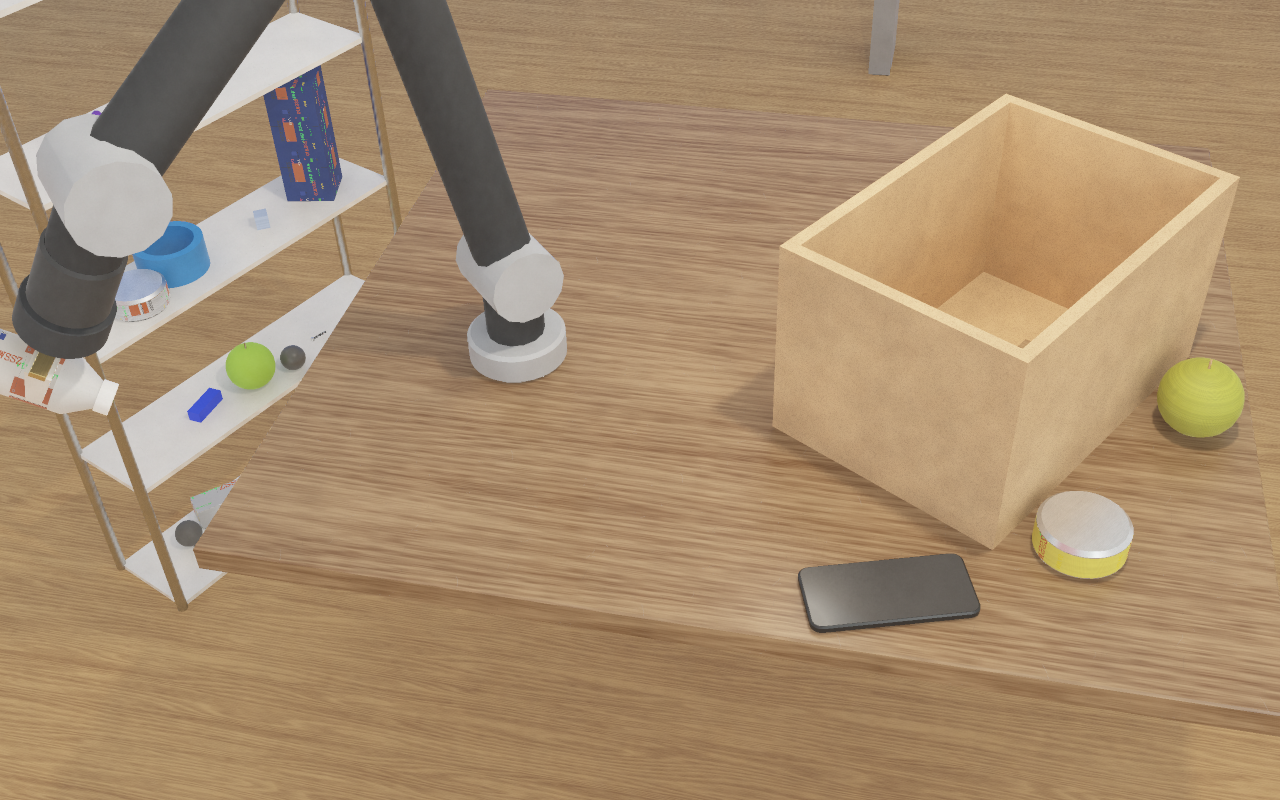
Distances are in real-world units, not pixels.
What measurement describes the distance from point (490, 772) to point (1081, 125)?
1.144m

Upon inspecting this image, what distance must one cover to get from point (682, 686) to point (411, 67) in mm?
1092

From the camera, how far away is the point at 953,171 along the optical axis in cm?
144.2

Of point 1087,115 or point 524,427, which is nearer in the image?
point 524,427

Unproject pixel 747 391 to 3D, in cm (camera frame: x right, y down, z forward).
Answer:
(11.3, -0.9, 146.4)

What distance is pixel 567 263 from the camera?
65.11 inches

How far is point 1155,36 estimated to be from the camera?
3.543 metres

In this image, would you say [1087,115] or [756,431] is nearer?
[756,431]

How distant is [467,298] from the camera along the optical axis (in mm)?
1606

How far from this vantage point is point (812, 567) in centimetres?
126.0

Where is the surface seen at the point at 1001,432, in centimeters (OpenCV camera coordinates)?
(31.0, 2.8, 119.8)

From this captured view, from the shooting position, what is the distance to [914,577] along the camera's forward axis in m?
1.247

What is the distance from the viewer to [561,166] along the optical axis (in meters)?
1.824

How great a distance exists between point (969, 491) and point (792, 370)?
0.208 meters

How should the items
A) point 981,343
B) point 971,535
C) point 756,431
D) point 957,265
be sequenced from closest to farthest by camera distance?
point 981,343 → point 971,535 → point 756,431 → point 957,265

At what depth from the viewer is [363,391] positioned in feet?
4.869

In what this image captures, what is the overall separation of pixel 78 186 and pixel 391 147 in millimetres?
2255

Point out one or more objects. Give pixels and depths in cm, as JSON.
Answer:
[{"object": "can", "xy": [1082, 534], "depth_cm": 124.4}, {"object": "bottle", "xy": [64, 385], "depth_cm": 121.8}]
